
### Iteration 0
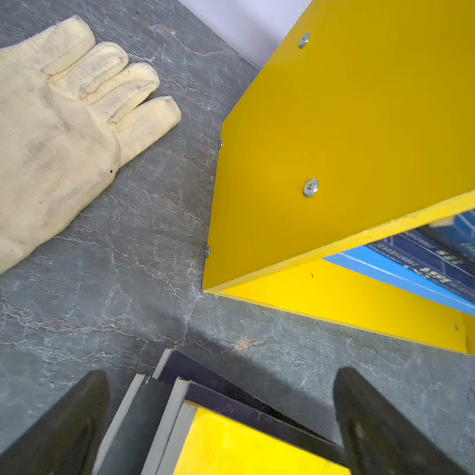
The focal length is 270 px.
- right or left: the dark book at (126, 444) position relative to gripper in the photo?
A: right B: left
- B
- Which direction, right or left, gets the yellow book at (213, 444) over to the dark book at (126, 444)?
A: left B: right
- A
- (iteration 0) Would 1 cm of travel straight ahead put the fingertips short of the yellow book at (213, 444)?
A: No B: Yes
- B

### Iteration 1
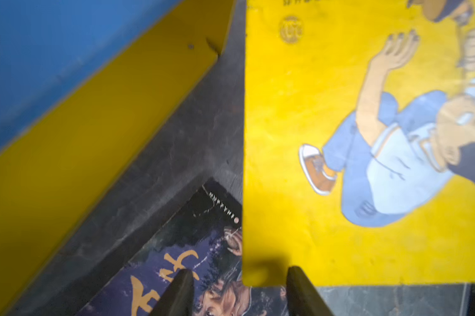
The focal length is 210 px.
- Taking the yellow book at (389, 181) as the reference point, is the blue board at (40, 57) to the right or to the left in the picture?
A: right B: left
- B
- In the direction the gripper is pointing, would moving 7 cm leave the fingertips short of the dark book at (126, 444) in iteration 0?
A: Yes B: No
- B
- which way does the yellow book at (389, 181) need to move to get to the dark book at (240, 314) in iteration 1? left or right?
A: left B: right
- A
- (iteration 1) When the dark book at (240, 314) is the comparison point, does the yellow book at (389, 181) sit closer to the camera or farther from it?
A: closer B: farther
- A
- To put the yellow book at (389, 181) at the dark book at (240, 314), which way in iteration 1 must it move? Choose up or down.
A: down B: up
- A
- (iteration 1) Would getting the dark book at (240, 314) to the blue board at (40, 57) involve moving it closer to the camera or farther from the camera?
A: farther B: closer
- B
